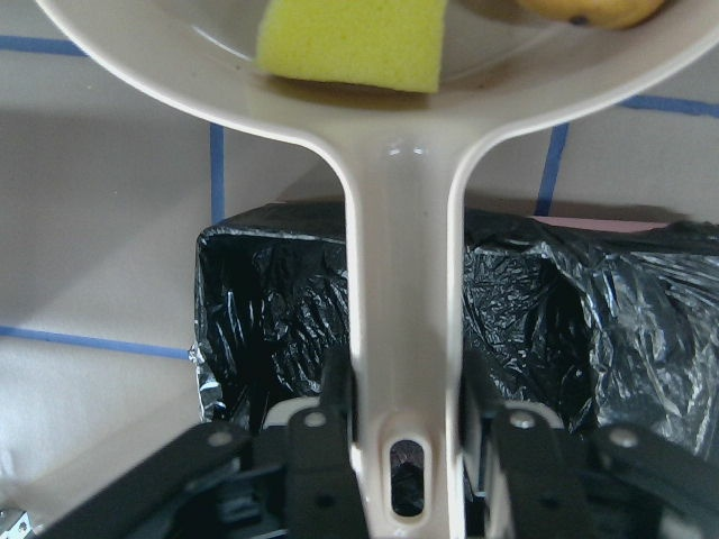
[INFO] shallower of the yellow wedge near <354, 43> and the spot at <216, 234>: the yellow wedge near <354, 43>
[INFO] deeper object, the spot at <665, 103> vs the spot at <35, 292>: the spot at <35, 292>
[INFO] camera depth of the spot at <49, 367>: 45.0 cm
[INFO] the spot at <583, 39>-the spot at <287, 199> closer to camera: the spot at <583, 39>
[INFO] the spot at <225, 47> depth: 17.2 cm
